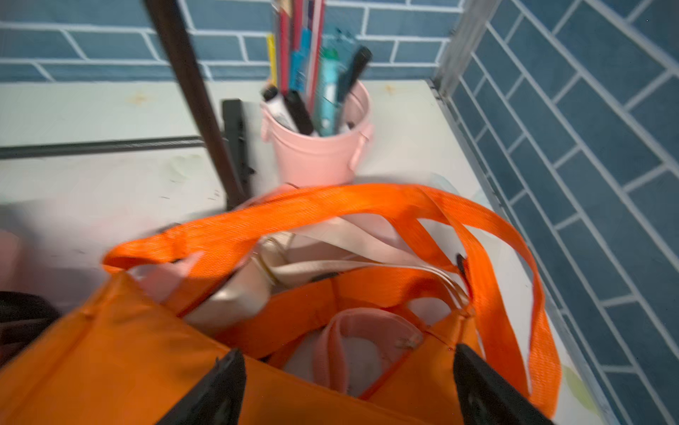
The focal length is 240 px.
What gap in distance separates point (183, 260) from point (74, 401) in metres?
0.104

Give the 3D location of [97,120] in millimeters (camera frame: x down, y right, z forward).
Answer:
(-122, -321, 311)

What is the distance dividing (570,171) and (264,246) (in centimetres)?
38.0

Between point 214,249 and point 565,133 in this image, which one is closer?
point 214,249

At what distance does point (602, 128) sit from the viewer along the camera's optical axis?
267mm

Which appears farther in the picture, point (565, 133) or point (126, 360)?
point (565, 133)

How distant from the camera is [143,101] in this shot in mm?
337

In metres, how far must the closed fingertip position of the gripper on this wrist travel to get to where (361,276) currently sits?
0.130

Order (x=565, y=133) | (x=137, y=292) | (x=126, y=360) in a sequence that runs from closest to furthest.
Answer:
(x=126, y=360) < (x=137, y=292) < (x=565, y=133)

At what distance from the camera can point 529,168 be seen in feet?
1.155

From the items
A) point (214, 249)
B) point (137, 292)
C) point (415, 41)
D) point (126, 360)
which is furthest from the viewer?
point (415, 41)

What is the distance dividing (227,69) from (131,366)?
0.411 metres

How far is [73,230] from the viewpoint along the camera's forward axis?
9.62 inches

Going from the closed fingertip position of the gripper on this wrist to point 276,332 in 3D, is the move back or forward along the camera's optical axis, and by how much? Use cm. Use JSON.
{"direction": "forward", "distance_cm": 10.1}

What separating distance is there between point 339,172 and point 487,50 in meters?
0.367

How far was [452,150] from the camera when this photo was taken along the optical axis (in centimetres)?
38.0

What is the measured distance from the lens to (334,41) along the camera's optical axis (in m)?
0.196

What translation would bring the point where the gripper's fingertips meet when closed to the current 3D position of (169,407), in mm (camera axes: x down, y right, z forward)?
(34, -84, 20)

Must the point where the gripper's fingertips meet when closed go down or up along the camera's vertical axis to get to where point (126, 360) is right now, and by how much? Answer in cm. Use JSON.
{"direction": "down", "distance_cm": 2.0}

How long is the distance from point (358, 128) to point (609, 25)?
30.7cm

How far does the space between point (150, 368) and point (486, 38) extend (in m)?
0.556

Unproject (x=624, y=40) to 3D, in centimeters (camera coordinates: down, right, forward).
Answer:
(-17.5, 29.2, 24.7)

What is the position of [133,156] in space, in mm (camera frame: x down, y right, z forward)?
(-73, -259, 293)

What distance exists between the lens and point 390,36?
38.0 cm

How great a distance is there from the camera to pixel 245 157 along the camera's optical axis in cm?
29.1

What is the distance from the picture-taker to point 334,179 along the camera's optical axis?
0.785 feet

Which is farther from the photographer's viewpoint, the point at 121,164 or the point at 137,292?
the point at 121,164
